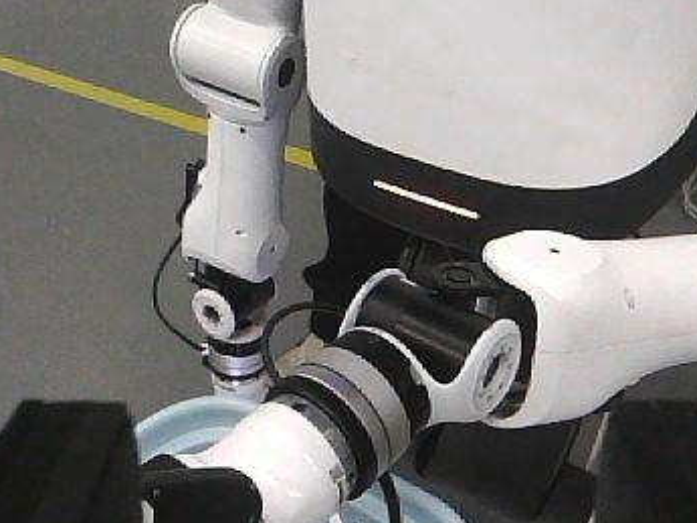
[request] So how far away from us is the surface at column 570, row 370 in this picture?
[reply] approximately 48.8 centimetres
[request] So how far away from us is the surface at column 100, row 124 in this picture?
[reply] approximately 237.3 centimetres
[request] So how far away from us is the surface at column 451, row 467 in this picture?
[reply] approximately 96.9 centimetres
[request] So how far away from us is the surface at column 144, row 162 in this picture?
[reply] approximately 222.9 centimetres
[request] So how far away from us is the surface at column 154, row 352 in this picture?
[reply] approximately 173.9 centimetres
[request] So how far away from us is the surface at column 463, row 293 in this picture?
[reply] approximately 47.1 centimetres
